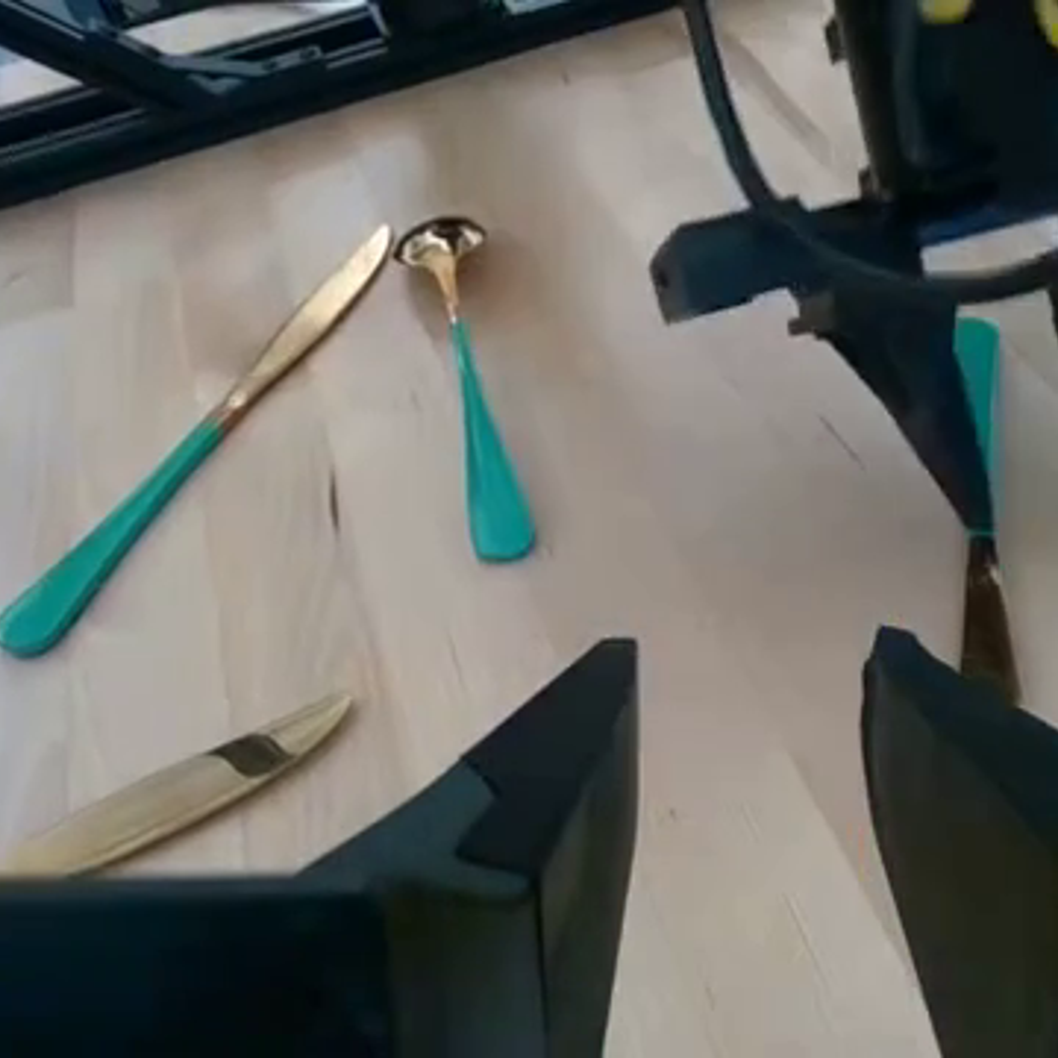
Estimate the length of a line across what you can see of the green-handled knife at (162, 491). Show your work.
Real size ≈ 20.6 cm
Opposite edges: (7, 651), (384, 263)
Apparent size = √((384 - 7)² + (651 - 263)²) = 541 px
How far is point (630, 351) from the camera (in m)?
0.357
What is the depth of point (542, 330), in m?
0.370
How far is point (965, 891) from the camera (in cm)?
8.0
